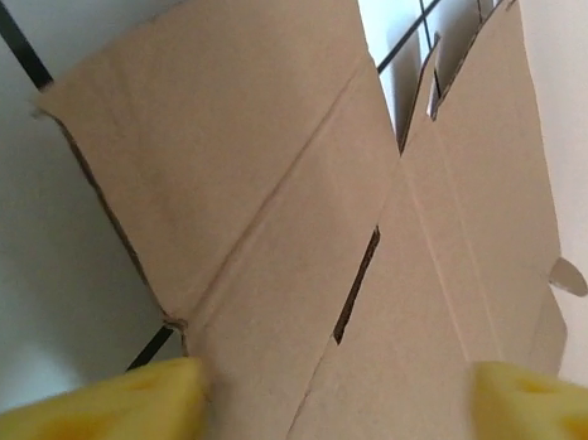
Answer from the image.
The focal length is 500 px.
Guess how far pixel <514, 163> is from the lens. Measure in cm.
Approx. 40.2 cm.

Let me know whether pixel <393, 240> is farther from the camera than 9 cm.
Yes.

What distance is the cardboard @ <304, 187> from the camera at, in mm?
Approx. 173 mm.

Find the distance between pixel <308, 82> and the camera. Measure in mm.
Approx. 172 mm.

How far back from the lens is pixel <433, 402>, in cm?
Approx. 29.1 cm.

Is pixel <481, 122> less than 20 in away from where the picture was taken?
Yes.

